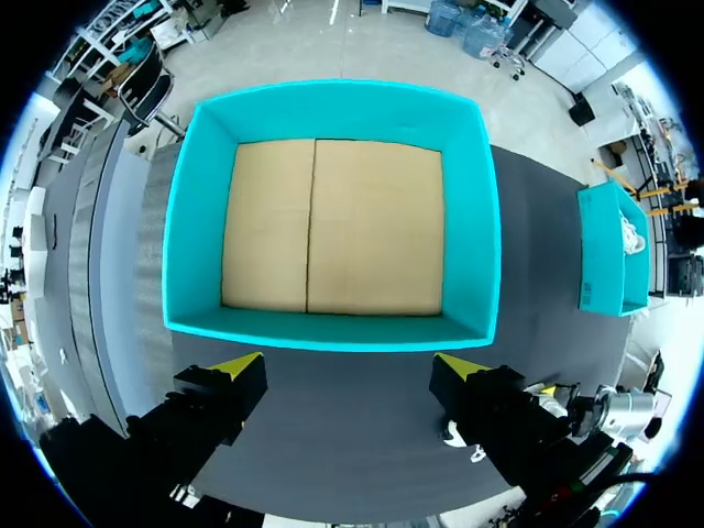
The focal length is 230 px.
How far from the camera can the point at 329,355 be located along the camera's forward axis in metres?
0.34

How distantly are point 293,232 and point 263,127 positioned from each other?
0.18 metres

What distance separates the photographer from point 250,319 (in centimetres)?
27.3

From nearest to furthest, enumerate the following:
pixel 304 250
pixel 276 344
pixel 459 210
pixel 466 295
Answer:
pixel 276 344, pixel 466 295, pixel 459 210, pixel 304 250

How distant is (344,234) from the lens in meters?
0.34

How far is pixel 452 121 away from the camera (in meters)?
0.26

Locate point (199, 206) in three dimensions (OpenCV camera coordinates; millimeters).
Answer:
(-205, -86, 260)

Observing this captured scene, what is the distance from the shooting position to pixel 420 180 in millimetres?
344

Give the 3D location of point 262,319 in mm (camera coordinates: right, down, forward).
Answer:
(-113, 64, 281)

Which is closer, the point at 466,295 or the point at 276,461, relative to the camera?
the point at 466,295

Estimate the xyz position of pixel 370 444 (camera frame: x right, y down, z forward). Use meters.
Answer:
(0.038, 0.332, 0.349)

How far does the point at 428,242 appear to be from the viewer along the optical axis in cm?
34.5

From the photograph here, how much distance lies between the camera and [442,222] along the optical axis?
1.135ft

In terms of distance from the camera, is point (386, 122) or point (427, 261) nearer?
point (386, 122)

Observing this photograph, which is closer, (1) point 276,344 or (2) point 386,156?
(1) point 276,344

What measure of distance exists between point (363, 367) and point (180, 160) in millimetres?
394

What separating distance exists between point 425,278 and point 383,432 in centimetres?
29.1

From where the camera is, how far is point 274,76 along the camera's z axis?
78.7 centimetres

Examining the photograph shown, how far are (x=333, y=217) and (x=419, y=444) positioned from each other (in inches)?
17.97

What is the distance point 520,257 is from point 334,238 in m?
0.34

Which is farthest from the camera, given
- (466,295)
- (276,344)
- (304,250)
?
(304,250)

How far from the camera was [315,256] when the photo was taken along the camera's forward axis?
1.116 ft

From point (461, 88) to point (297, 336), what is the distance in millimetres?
1266
